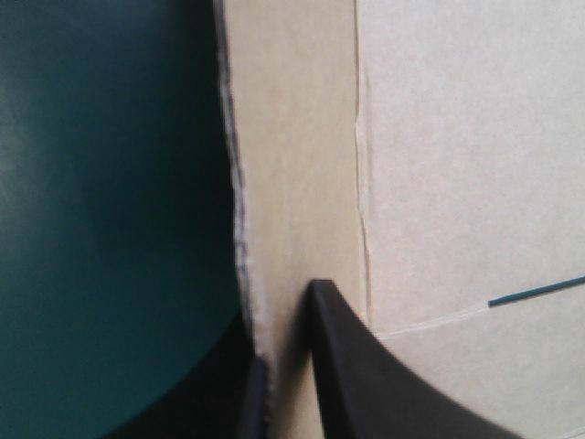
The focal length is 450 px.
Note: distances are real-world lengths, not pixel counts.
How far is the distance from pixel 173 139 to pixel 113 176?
0.074ft

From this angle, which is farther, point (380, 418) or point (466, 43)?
point (466, 43)

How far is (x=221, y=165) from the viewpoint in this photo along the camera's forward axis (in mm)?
154

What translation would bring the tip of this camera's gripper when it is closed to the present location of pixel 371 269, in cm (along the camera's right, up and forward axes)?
(3.2, 0.2, 6.3)

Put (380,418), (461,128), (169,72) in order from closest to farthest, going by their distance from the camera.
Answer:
(380,418)
(169,72)
(461,128)

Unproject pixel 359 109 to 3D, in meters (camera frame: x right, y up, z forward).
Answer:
(0.025, 0.031, 0.160)

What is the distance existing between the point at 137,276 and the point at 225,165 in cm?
5.0

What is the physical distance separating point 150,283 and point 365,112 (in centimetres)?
9.7

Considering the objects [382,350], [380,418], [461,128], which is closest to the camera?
[380,418]

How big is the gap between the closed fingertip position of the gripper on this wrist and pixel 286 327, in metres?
0.020

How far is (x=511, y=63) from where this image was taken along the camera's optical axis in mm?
170

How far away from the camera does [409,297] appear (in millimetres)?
190

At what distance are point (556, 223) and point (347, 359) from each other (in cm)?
16.2

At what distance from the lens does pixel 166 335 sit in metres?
0.168

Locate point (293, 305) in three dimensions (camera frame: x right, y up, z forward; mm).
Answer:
(1, -26, 106)

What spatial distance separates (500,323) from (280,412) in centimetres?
15.0

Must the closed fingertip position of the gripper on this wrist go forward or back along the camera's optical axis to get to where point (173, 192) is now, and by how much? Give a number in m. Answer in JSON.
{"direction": "forward", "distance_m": 0.032}

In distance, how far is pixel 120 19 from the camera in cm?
13.3

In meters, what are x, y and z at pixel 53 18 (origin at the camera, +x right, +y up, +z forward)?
(-0.067, 0.051, 0.130)

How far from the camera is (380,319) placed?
18.9 centimetres

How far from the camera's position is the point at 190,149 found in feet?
0.489

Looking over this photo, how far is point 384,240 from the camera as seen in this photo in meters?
0.178

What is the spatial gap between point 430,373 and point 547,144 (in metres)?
0.111

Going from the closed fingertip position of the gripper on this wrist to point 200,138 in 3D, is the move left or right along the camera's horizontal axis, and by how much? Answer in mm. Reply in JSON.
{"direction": "left", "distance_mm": 31}

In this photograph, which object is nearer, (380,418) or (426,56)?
(380,418)

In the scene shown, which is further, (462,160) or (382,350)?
(462,160)

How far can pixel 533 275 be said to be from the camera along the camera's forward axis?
0.674 feet
